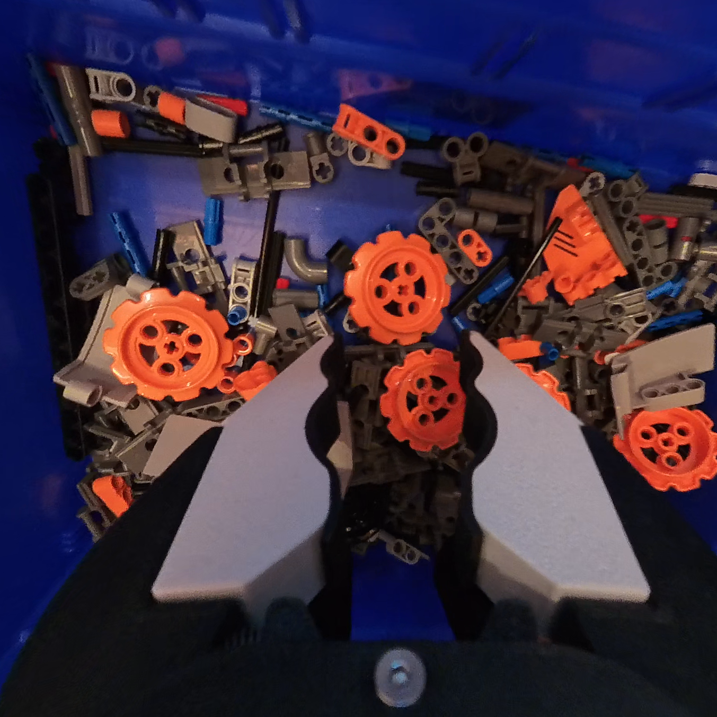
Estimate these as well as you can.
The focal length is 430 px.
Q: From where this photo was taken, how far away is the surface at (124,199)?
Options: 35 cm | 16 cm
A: 16 cm
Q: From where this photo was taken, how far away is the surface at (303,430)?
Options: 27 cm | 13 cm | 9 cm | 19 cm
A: 9 cm
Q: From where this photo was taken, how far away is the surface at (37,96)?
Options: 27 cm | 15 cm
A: 15 cm
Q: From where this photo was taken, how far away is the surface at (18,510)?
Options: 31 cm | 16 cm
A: 16 cm
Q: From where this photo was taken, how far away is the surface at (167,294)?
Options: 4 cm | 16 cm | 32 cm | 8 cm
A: 16 cm
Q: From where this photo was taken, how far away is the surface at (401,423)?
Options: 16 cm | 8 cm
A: 16 cm
